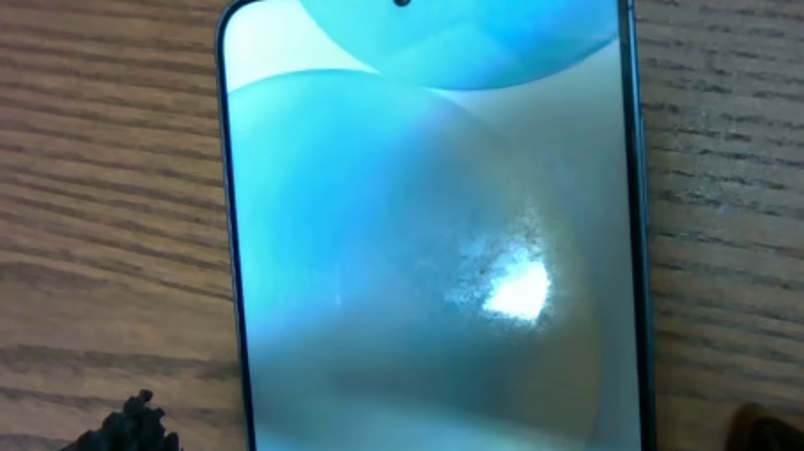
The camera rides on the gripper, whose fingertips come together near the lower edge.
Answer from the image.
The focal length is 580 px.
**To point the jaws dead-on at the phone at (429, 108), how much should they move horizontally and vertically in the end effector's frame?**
0.006 m left; 0.050 m up.

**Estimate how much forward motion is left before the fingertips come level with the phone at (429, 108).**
0.026 m.

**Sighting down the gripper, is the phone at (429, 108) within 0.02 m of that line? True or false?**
false

